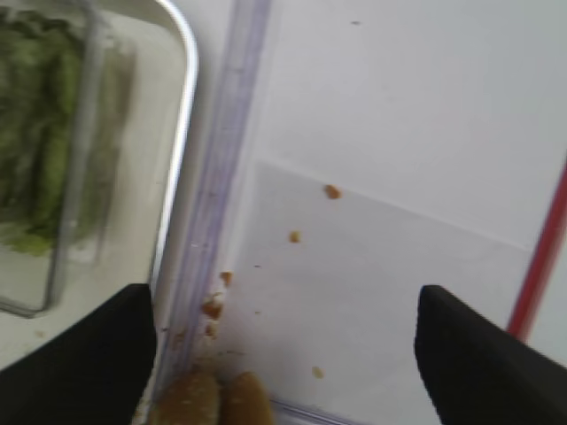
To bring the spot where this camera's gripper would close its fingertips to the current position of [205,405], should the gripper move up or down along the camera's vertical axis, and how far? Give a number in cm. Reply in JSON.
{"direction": "down", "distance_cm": 5.2}

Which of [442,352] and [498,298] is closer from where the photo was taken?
[442,352]

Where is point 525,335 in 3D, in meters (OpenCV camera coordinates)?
(0.125, 0.071, 0.227)

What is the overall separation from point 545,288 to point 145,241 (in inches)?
8.16

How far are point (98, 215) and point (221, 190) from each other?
0.064m

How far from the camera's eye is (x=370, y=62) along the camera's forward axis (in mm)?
210

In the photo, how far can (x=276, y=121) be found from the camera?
0.216m

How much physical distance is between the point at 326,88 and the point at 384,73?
2.9 centimetres

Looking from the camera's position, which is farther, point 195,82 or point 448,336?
point 195,82

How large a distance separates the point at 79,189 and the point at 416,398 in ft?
0.671

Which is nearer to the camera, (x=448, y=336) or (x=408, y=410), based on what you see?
(x=448, y=336)

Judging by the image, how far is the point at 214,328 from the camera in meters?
0.235

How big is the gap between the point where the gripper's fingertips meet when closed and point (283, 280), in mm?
110

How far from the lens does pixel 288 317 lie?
0.232 meters

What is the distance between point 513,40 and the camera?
0.205 meters

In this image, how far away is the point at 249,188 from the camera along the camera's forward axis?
22.2 cm

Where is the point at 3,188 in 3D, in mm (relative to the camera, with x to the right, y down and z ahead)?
(-120, -5, 185)

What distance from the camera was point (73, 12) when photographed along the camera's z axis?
205mm

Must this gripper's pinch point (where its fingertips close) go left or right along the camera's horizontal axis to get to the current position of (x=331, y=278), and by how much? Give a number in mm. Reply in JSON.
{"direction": "right", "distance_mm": 24}

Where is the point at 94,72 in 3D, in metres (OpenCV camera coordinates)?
(-0.088, -0.058, 0.200)

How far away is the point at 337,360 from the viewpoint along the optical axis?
234 millimetres

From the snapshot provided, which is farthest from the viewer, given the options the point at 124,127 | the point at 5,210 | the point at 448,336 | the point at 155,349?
the point at 124,127

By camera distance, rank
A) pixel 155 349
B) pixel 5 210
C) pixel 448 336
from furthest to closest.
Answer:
pixel 5 210 > pixel 155 349 > pixel 448 336

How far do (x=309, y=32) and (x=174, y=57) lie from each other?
0.220 ft

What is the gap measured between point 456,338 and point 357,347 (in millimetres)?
146

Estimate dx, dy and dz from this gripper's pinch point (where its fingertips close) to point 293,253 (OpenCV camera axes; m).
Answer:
(0.004, -0.004, 0.107)

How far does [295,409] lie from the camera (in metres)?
0.240
